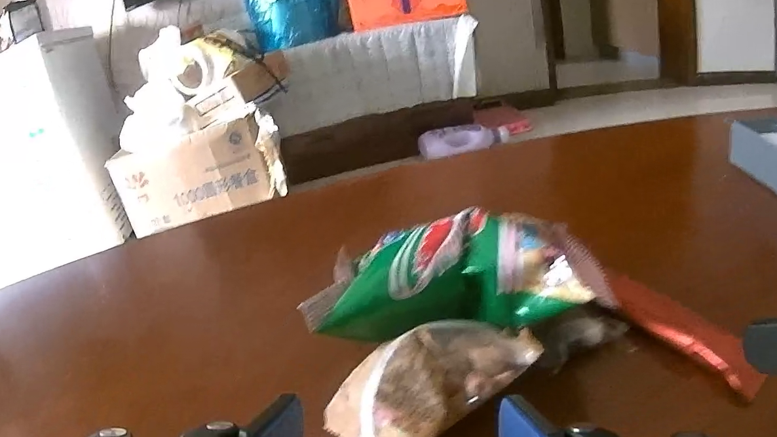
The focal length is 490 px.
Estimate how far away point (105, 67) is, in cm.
167.8
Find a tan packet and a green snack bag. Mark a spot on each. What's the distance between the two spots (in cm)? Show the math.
Tan packet: at (422, 380), depth ≈ 19.1 cm
Green snack bag: at (510, 271), depth ≈ 20.7 cm
Gap in the image plane ≈ 5.8 cm
Depth gap = 20.7 - 19.1 = 1.6 cm
Distance = sqrt(gap in the image plane^2 + depth gap^2) = sqrt(5.8^2 + 1.6^2) = 6.0 cm
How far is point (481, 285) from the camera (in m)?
0.215
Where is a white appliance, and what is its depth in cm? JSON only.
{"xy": [0, 162], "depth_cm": 123.3}
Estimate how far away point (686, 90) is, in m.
2.200
